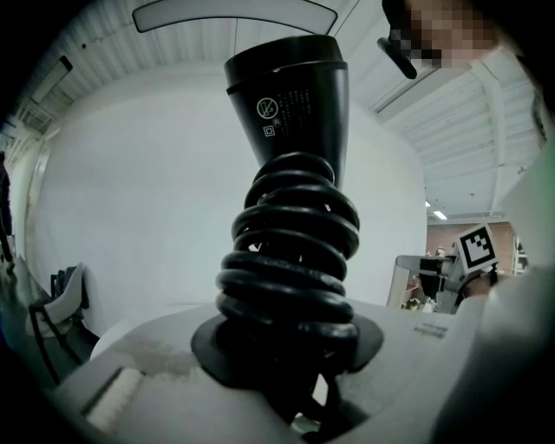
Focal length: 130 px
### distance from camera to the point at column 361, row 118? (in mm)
899 mm.

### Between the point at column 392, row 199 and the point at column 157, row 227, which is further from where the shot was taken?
The point at column 392, row 199.

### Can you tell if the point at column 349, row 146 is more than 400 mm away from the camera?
Yes.

